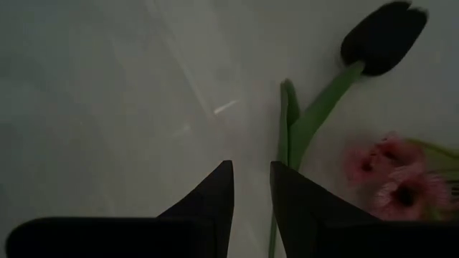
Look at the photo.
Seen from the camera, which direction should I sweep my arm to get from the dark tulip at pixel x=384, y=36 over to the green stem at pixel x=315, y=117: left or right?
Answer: left
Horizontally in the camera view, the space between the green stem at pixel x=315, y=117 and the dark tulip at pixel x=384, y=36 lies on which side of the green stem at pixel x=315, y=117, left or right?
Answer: right
